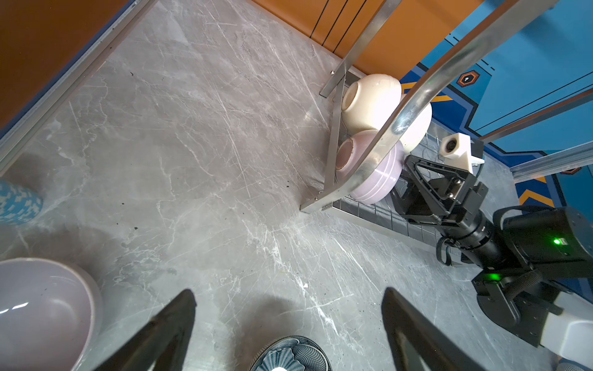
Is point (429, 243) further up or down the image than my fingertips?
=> up
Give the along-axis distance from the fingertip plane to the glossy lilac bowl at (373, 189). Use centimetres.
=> 19.7 centimeters
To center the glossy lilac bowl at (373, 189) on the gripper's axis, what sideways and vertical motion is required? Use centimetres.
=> 11.9 centimeters to the right, then 5.4 centimeters down
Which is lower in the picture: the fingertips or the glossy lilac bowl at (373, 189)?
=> the fingertips
